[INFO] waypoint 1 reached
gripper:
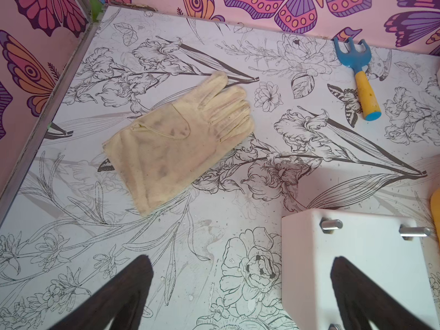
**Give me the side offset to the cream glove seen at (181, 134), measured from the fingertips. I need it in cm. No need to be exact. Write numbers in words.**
Ten centimetres left.

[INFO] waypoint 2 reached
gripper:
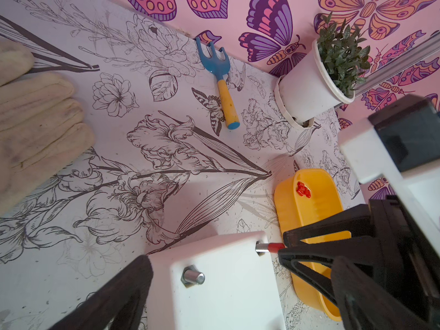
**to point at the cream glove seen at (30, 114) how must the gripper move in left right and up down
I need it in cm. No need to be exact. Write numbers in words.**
Twenty-two centimetres left; four centimetres up.

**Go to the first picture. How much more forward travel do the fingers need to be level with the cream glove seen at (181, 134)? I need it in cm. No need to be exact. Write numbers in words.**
Twenty-three centimetres.

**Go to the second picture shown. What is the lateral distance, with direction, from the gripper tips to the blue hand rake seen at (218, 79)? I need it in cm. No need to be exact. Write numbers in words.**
Five centimetres left.

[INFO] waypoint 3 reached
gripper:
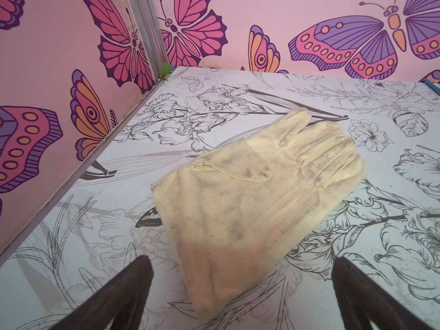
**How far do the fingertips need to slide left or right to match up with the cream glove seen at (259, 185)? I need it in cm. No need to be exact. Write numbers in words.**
Two centimetres right.

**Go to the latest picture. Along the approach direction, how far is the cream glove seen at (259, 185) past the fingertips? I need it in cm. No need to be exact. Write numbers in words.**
Eleven centimetres.

